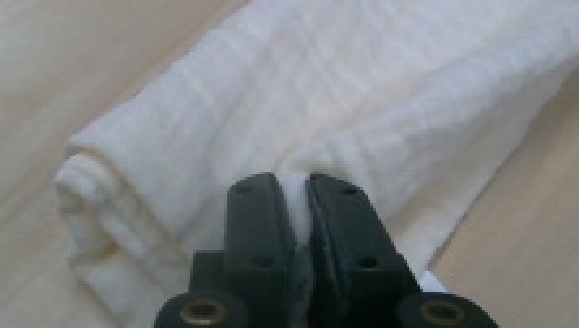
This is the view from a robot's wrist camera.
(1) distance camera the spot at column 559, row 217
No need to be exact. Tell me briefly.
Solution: Roughly 14 centimeters from the viewpoint.
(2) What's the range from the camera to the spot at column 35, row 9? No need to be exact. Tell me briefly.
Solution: Roughly 15 centimeters.
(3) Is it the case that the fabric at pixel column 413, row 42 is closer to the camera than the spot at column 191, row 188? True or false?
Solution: false
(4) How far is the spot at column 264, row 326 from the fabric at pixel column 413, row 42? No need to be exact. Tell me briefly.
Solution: I get 10 centimeters.
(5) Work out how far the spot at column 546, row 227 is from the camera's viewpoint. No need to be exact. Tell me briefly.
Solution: Looks like 13 centimeters.
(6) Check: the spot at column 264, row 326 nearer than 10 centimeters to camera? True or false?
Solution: true
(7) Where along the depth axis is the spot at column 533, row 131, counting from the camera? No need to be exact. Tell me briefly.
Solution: The spot at column 533, row 131 sits about 15 centimeters away.
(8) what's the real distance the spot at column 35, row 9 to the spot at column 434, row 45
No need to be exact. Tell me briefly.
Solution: About 11 centimeters.
